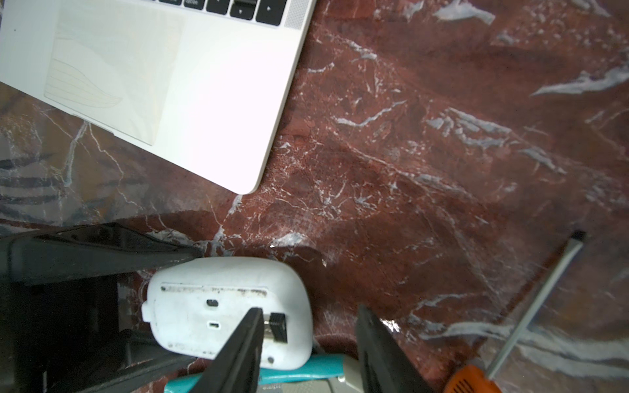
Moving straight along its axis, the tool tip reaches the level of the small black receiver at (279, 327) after 7 mm.
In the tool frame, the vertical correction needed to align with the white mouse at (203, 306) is 21 mm down.
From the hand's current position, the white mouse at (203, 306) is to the left.
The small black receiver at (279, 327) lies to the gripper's left.
